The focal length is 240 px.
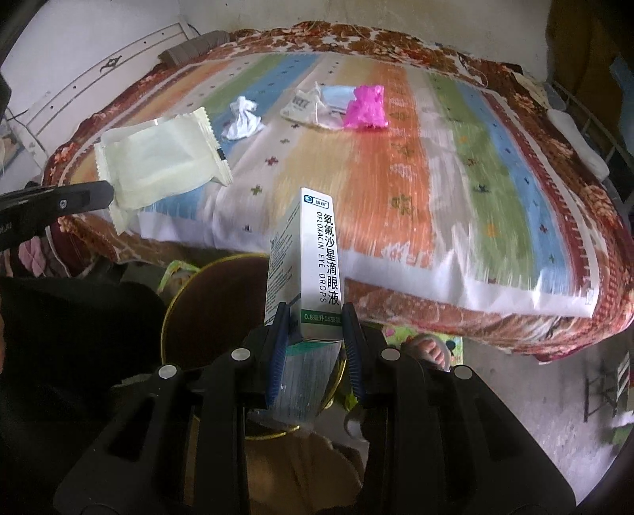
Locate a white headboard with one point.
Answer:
[90, 83]

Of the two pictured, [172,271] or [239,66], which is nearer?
[172,271]

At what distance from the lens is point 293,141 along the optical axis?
374 mm

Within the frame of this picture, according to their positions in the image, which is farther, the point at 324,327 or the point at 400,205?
the point at 400,205

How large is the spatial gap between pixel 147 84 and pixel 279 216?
108.9cm

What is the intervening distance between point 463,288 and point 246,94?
62.5 cm

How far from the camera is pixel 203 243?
343 millimetres

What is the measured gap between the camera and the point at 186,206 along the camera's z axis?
0.321 metres

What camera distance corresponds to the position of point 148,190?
11.7 centimetres

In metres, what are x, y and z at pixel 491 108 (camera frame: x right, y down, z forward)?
(0.572, -0.459, 0.530)

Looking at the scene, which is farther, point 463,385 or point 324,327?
point 324,327

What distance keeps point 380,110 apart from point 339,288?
366mm

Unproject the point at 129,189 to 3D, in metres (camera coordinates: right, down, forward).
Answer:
(-0.113, -0.038, 0.114)

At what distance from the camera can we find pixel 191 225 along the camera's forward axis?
32.7 cm

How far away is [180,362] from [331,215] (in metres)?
0.303

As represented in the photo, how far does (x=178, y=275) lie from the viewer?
1.851ft

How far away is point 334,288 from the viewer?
0.129 m

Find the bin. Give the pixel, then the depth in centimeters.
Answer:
(197,301), 33.3 centimeters

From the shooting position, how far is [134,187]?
4.49 inches
